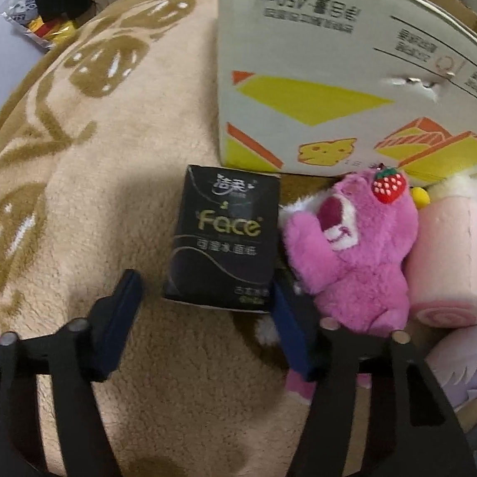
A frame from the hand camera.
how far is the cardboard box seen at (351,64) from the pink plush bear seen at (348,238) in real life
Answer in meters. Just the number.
0.069
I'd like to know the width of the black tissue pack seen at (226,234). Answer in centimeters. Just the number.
4.4
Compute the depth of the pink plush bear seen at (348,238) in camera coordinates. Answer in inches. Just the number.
3.8
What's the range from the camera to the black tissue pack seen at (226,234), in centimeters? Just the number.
10.9
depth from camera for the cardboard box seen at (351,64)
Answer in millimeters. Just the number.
60
